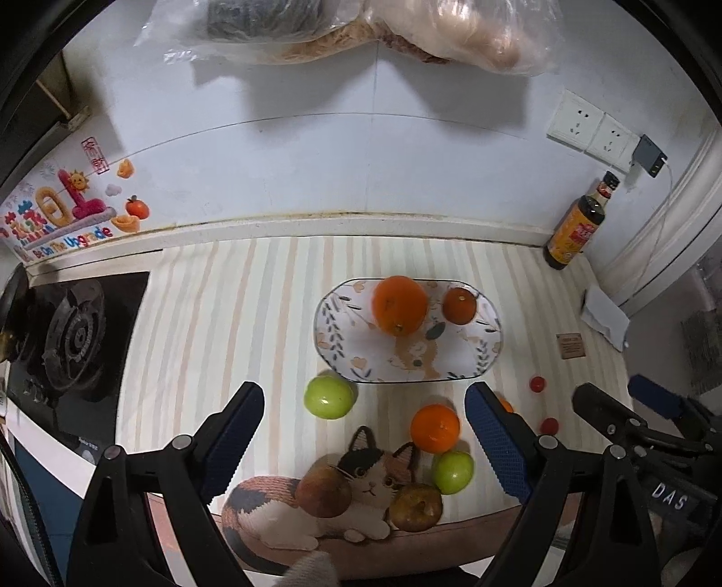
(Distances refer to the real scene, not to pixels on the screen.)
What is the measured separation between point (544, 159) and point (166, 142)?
23.48 inches

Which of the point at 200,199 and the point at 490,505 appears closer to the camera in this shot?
the point at 490,505

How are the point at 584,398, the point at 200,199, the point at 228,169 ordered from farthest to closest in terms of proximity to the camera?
the point at 200,199 → the point at 228,169 → the point at 584,398

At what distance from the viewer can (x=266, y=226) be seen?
46.1 centimetres

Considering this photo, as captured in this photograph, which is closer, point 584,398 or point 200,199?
point 584,398

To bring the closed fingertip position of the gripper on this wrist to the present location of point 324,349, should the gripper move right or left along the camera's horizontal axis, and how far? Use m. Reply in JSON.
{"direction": "left", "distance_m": 0.052}

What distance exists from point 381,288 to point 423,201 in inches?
7.50

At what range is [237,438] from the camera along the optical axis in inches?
3.25

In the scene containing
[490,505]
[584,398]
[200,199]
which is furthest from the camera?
[200,199]

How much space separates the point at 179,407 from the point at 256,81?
0.466 metres

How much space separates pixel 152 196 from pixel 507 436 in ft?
1.886

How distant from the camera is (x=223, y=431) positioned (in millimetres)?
75

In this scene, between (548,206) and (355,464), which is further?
(548,206)

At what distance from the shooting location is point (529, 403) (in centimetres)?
35.9

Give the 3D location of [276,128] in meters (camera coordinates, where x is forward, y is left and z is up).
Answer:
(0.304, 0.117, 0.241)

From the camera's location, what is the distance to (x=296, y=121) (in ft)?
0.981

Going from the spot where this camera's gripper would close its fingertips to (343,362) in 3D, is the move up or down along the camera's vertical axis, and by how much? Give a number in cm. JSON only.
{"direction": "down", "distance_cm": 4.1}

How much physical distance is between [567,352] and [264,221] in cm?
60.1

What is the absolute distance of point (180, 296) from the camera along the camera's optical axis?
0.420 metres

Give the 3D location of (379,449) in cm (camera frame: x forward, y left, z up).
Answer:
(33.0, -2.1, -18.8)

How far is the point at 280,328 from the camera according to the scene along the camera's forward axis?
404 mm

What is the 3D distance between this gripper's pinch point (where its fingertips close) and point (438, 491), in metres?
0.248

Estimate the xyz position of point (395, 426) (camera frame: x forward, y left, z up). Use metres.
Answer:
(0.344, -0.044, -0.161)

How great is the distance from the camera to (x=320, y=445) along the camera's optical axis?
0.329 metres

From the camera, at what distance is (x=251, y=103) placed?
0.262 m

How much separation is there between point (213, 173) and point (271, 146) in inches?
4.40

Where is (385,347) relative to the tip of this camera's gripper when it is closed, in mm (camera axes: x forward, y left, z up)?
(259, -32, -23)
